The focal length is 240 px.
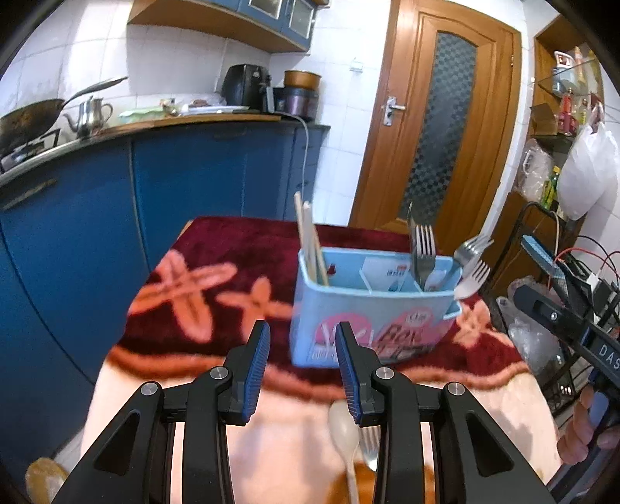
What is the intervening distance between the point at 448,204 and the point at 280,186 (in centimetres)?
99.3

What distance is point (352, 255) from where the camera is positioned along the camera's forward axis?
0.762 feet

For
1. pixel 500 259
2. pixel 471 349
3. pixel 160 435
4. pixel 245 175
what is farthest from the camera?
pixel 245 175

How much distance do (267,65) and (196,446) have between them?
189.0cm

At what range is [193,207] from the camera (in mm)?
706

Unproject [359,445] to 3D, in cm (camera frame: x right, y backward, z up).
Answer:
(4.8, -16.2, -15.7)

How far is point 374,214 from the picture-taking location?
4.703ft

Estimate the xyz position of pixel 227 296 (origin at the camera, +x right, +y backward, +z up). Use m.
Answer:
(-0.099, -0.293, -0.040)

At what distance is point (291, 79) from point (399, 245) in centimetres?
120.7

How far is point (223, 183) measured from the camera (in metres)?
0.793

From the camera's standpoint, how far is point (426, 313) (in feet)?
0.665

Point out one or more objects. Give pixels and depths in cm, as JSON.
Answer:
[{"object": "fork", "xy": [369, 442], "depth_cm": 16.4}, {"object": "white spoon", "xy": [346, 438], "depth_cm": 16.5}]

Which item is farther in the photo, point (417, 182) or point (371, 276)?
point (417, 182)

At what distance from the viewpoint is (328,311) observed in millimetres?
188

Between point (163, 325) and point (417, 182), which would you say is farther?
point (417, 182)

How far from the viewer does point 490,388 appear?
21.0cm

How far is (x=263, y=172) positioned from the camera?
988 mm

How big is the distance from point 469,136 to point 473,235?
2.014 ft
